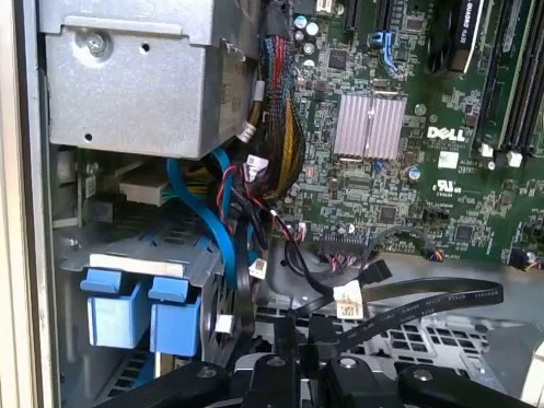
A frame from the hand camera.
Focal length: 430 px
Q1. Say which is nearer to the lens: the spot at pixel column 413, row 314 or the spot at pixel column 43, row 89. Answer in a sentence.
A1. I'd say the spot at pixel column 43, row 89.

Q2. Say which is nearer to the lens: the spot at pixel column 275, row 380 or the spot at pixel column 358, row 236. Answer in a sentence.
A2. I'd say the spot at pixel column 275, row 380.

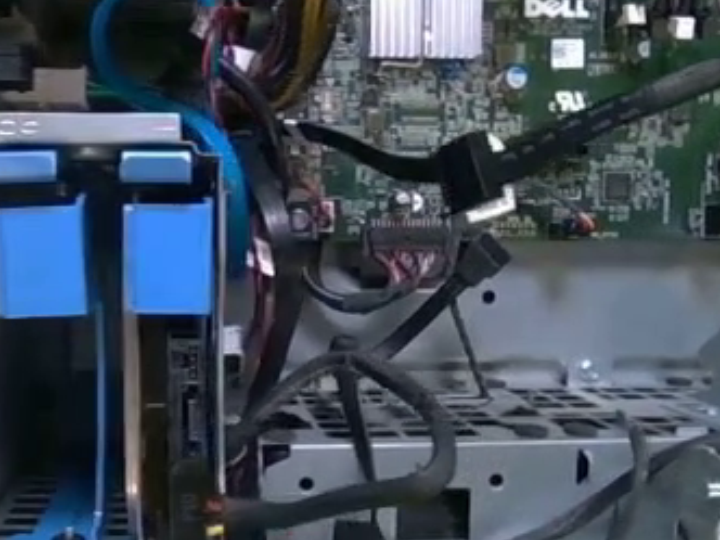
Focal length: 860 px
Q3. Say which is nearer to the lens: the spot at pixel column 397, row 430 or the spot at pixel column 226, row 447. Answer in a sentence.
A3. I'd say the spot at pixel column 226, row 447.

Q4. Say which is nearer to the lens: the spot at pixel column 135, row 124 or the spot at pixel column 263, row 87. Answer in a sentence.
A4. I'd say the spot at pixel column 135, row 124.

